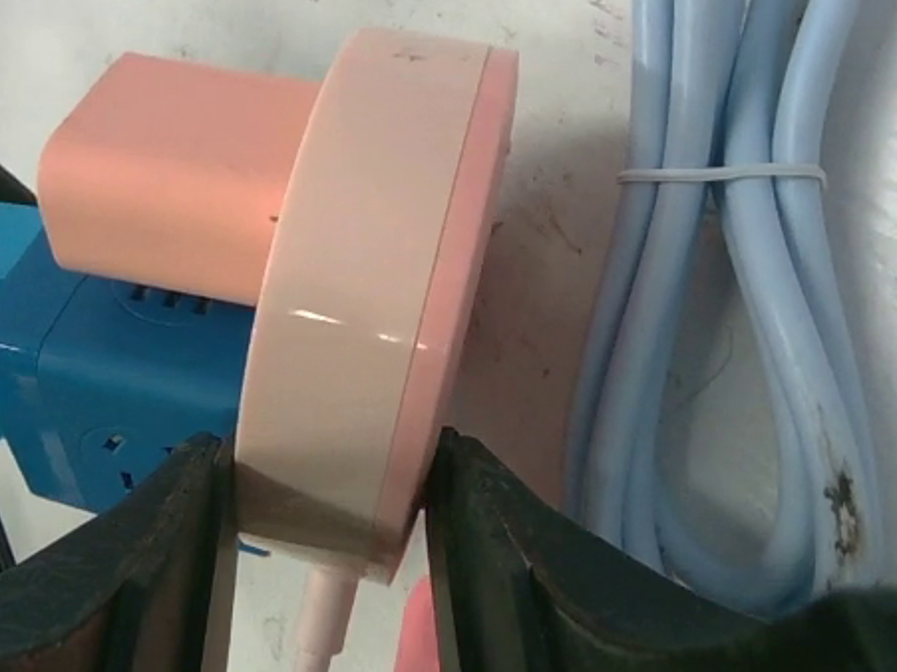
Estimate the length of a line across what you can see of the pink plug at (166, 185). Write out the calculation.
Actual size ~ 4.0 cm
Endpoints: (147, 285), (191, 63)
Apparent size = sqrt((191 - 147)**2 + (285 - 63)**2) = 226 px
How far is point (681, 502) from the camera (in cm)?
16.7
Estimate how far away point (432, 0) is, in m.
0.230
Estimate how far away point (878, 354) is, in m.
0.142
